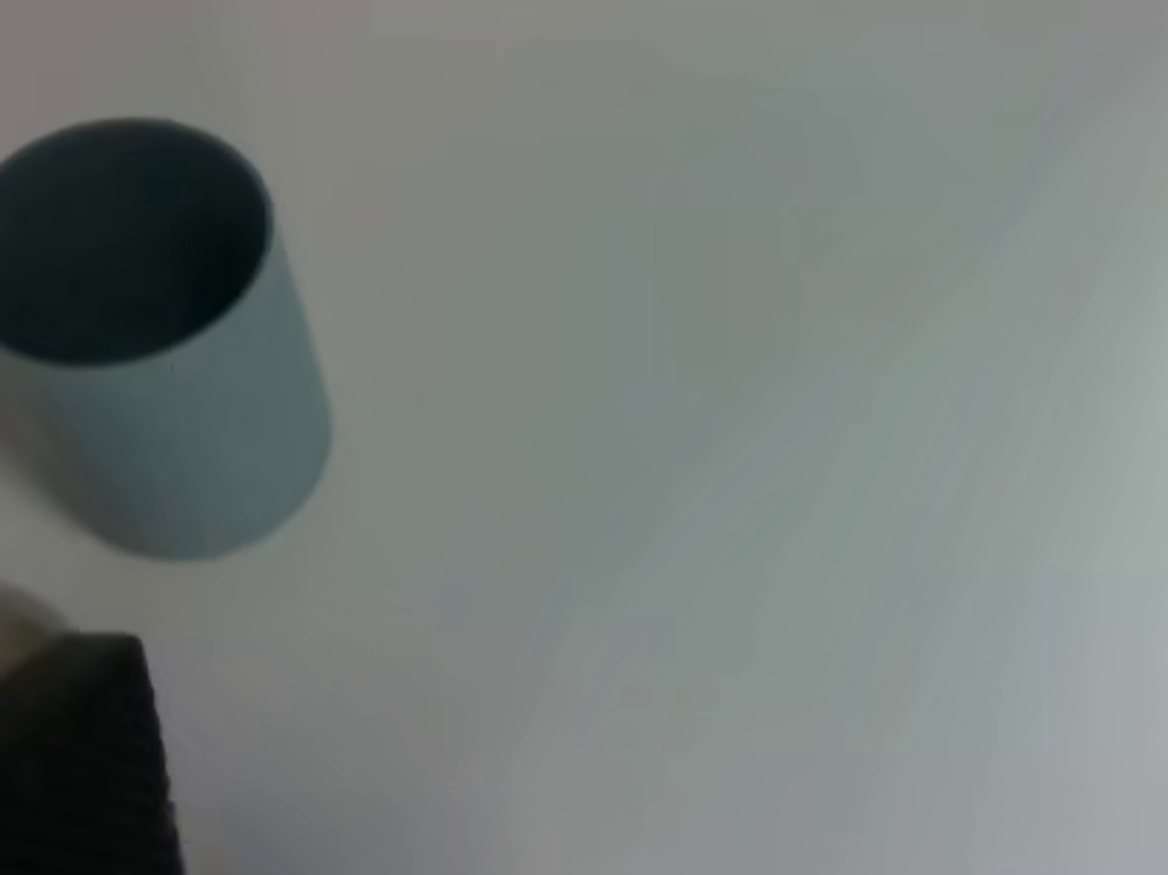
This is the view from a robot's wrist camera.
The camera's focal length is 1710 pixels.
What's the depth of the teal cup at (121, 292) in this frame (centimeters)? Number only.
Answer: 42.7
